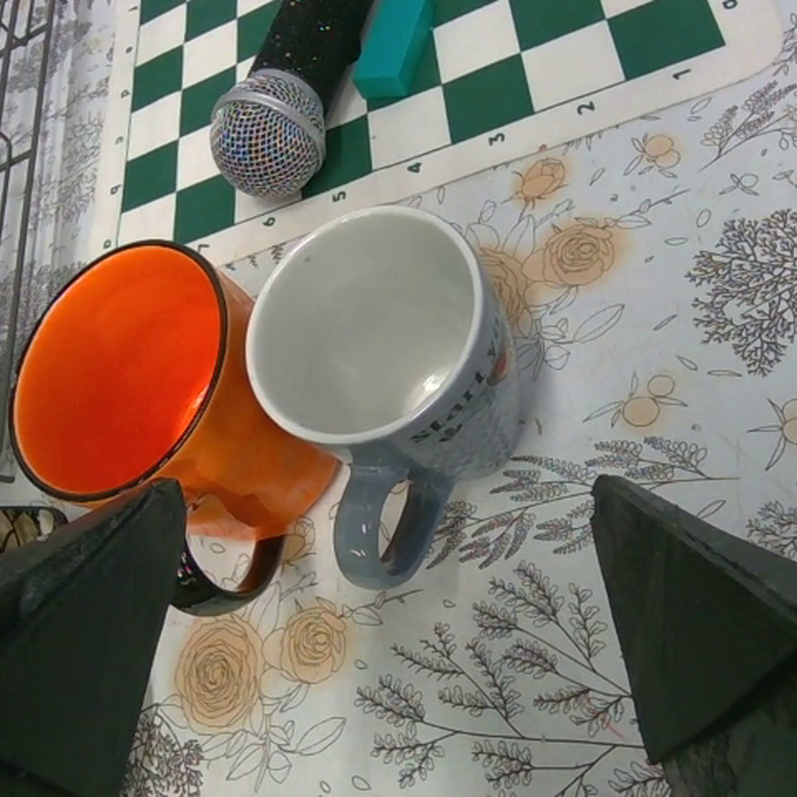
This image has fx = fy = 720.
[request] Suppose the grey cup is pushed on its right side, camera view. Does it slide toward the orange mug?
[reply] Yes
[request] Measuring the orange mug's sideways offset from the gripper along the camera's right-to-left axis, is it positive or negative?
[reply] Positive
